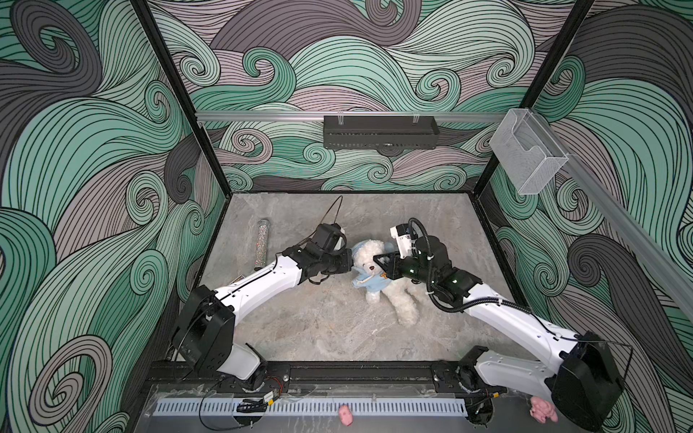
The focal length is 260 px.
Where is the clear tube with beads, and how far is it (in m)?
(262, 225), 1.055 m
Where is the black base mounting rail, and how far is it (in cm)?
(325, 376), 76.1 cm
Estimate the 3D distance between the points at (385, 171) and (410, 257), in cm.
59.7
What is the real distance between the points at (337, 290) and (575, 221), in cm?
75.5
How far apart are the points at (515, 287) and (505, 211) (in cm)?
29.6
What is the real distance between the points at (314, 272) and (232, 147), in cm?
73.7
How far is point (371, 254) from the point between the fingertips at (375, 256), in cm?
2.0
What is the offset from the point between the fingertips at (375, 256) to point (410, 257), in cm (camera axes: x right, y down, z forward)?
8.1, -1.3, -9.1
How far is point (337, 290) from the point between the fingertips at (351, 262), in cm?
14.9
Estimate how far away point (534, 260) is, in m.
0.92
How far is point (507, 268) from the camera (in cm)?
103.6
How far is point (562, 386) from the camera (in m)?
0.41
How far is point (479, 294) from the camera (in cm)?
54.1
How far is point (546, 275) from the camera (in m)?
0.87
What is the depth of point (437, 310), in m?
0.88
